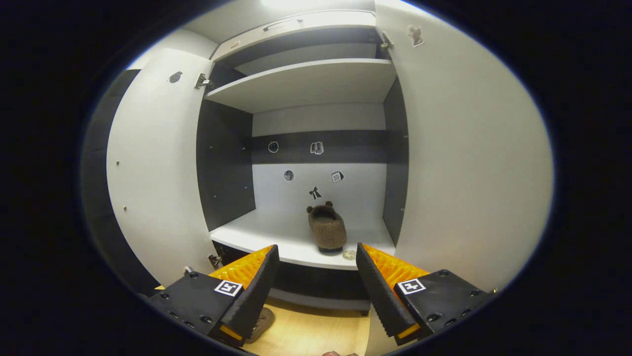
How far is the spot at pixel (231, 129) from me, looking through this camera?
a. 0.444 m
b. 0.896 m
a

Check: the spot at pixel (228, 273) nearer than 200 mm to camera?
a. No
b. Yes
b

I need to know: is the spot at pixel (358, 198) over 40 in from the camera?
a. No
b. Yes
a

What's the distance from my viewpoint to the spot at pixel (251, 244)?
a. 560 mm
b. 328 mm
b

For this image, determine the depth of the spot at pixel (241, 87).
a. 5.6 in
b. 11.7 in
b

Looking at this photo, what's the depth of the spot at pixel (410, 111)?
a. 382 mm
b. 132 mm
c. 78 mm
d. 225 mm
d

